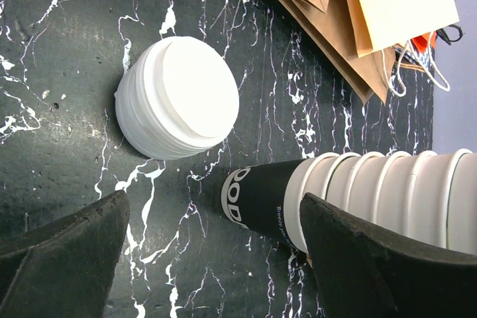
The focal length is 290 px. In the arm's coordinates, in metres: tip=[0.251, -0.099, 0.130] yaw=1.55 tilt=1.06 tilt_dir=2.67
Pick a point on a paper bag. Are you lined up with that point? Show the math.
Paper bag: at (389, 21)
Where the gripper would land if lowered vertically: (129, 185)
Error right in the image ≈ 0.296 m
Error up in the image ≈ 0.200 m
Image right, in the arm's axes = (cos(yaw), sin(yaw)) = (cos(1.55), sin(1.55)) = (0.021, 1.000)
Image up, in the arm's axes = (-sin(yaw), cos(yaw)) = (-1.000, 0.021)
Move = error right × image right + error up × image up = 0.296 × (0.021, 1.000) + 0.200 × (-1.000, 0.021) = (-0.194, 0.300) m
New position = tip + move = (0.251, -0.099) + (-0.194, 0.300) = (0.057, 0.201) m
Length of the move = √((-0.194)² + 0.300²) = 0.357 m
Lined up (within 0.02 m)? 0.357 ≥ 0.02, so no
